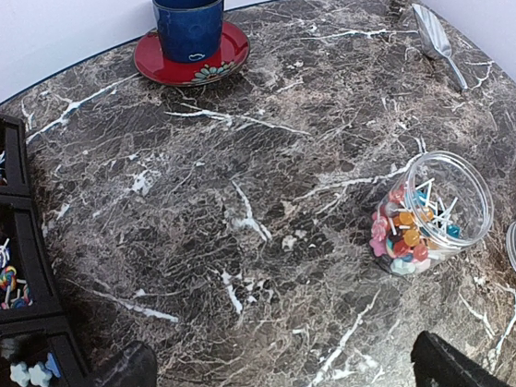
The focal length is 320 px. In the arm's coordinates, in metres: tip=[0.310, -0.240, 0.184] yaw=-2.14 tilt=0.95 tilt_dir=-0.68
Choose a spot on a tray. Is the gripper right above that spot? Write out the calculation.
Tray: pixel (37, 273)
Spot straight below the gripper: (253, 358)
Error right in the image ≈ -0.191 m
Error up in the image ≈ 0.045 m
Image right, in the arm's axes = (cos(yaw), sin(yaw)) = (cos(-2.14), sin(-2.14)) = (-0.539, -0.842)
Image up, in the arm's axes = (-sin(yaw), cos(yaw)) = (0.842, -0.539)
Move = error right × image right + error up × image up = -0.191 × (-0.539, -0.842) + 0.045 × (0.842, -0.539) = (0.141, 0.137) m
Target = tip + move = (0.310, -0.240) + (0.141, 0.137) = (0.451, -0.103) m
Length of the move = √(0.141² + 0.137²) = 0.197 m
Lined up (within 0.02 m)? 0.197 ≥ 0.02, so no
